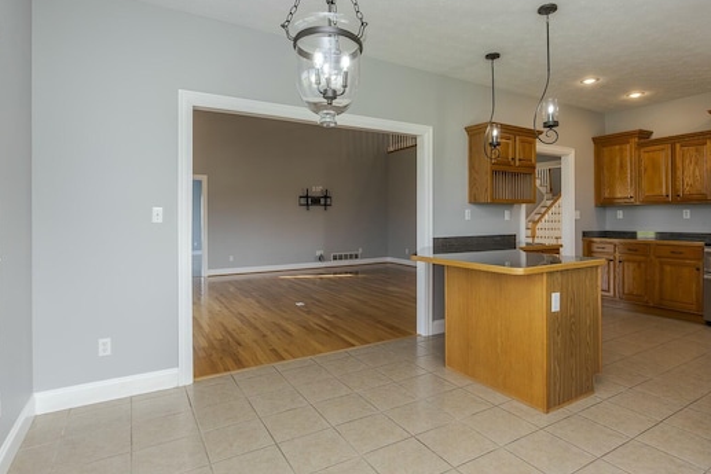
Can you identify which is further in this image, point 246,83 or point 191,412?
point 246,83

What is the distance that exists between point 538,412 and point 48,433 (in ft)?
9.65

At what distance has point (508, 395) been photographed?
112 inches

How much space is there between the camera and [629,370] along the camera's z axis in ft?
10.7

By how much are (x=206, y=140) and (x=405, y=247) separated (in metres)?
4.91

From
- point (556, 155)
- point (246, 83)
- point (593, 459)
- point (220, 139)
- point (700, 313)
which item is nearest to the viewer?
point (593, 459)

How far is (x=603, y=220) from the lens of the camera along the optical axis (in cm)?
595

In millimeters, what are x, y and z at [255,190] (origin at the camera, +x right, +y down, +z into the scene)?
(-2115, -1012, 8951)

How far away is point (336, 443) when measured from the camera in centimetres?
236

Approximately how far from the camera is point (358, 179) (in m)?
10.1

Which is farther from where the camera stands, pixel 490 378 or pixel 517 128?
pixel 517 128

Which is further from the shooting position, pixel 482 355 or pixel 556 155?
pixel 556 155

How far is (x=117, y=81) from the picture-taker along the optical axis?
2953 mm

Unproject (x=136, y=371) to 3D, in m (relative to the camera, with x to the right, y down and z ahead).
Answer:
(-1.54, 0.95, 3.11)

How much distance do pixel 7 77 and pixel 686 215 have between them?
6.80 metres

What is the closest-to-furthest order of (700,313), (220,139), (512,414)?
(512,414) < (700,313) < (220,139)

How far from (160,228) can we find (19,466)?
152 centimetres

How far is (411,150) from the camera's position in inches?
379

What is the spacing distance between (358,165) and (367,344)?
21.6ft

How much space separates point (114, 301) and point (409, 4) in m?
2.96

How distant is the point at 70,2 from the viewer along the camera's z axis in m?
2.81

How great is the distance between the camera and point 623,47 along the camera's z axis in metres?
3.53

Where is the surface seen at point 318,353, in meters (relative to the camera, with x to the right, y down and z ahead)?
(-0.33, 1.05, 3.84)
